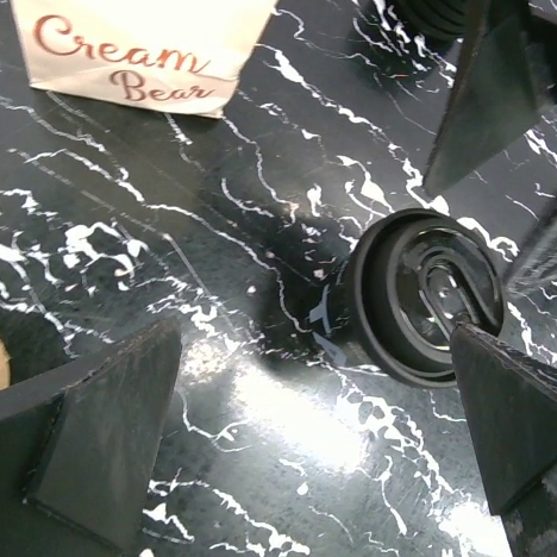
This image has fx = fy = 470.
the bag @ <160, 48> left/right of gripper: left
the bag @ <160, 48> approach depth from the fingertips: 16.2 centimeters
